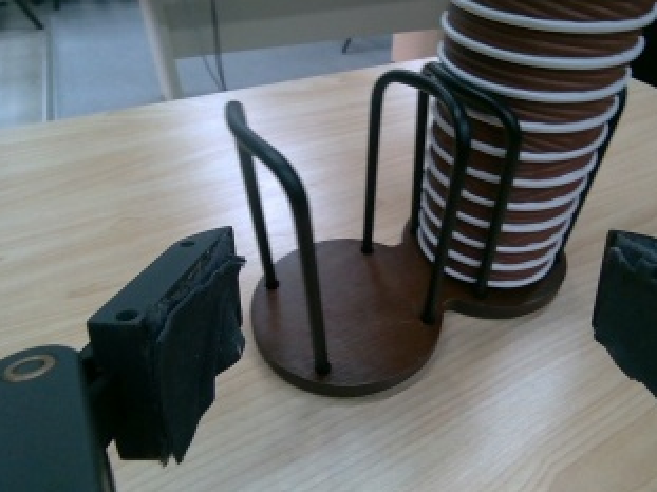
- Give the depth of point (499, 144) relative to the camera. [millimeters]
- I'd say 200 mm.
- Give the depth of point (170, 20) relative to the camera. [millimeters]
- I'd say 1389 mm.
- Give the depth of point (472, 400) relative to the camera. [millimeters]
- I'd say 223 mm.
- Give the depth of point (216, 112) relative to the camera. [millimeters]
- I'd say 464 mm.
